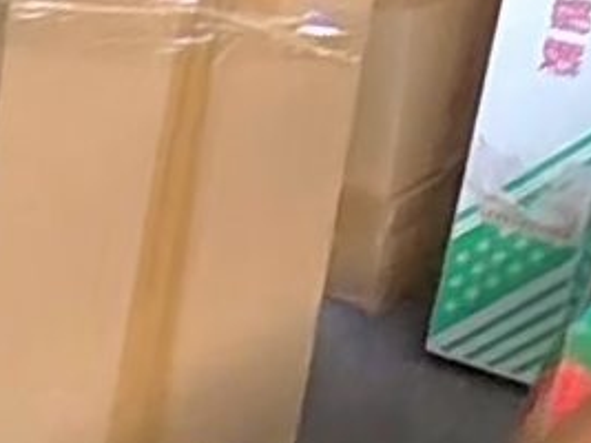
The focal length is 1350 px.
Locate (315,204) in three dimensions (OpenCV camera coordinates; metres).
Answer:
(0.015, -0.012, 1.000)

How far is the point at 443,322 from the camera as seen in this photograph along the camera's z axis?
1.396m

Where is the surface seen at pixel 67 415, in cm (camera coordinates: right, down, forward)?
(-17.3, 14.7, 102.8)

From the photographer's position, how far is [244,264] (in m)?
1.000

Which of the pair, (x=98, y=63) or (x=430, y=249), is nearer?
(x=98, y=63)

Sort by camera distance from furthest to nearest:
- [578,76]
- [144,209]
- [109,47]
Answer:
[578,76] → [144,209] → [109,47]

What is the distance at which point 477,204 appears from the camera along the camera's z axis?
4.513 ft

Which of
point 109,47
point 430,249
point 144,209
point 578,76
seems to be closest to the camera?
point 109,47

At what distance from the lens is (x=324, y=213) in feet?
3.307

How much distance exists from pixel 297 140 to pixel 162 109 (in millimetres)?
101

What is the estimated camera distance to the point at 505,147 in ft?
4.409

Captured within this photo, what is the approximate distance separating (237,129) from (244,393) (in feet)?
0.722

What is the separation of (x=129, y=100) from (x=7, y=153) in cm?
8.9

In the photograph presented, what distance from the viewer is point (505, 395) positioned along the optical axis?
1384 mm

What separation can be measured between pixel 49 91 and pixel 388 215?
0.646 metres

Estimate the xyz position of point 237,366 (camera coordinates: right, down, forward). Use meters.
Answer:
(-0.044, 0.110, 1.032)

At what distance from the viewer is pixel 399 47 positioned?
4.518ft

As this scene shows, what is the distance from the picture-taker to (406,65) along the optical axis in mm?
1397

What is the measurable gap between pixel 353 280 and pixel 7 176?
0.637 metres

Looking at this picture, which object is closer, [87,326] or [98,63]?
[98,63]

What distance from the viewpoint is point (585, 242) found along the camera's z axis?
1356 mm

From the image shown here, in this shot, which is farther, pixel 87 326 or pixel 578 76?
pixel 578 76

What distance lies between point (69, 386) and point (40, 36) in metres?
0.289
